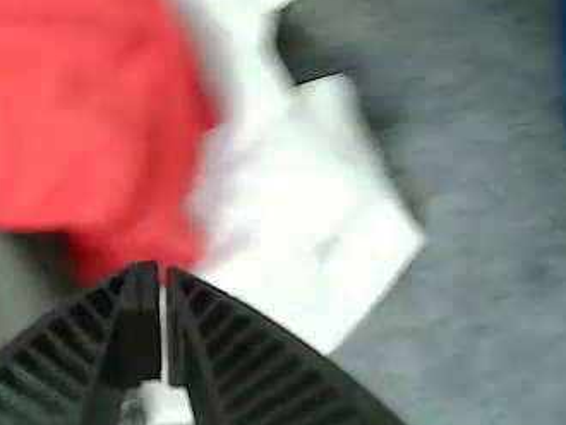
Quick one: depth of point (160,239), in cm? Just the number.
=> 19.7
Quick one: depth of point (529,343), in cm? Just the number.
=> 25.1
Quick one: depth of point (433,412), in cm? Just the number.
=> 25.6
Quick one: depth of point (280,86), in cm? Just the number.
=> 21.6
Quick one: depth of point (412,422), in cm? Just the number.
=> 25.7
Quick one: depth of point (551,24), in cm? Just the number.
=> 23.8
